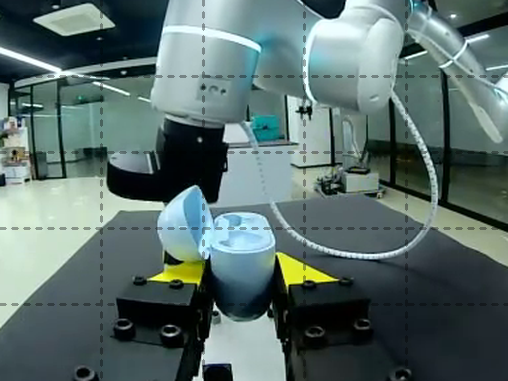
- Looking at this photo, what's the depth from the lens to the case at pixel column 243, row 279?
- around 0.10 m
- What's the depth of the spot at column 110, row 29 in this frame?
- around 3.42 m
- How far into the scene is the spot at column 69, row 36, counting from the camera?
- around 3.27 m
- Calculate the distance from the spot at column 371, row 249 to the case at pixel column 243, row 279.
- around 0.39 m
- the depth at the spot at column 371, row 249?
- around 0.44 m
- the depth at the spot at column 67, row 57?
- around 4.05 m
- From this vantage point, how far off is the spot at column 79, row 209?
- around 2.90 m
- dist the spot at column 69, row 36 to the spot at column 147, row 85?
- around 1.77 m
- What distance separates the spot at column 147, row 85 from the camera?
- around 4.61 m
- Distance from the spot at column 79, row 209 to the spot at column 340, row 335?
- around 3.54 m
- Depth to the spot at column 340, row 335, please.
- around 0.07 m
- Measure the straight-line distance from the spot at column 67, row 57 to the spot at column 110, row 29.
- around 1.52 m
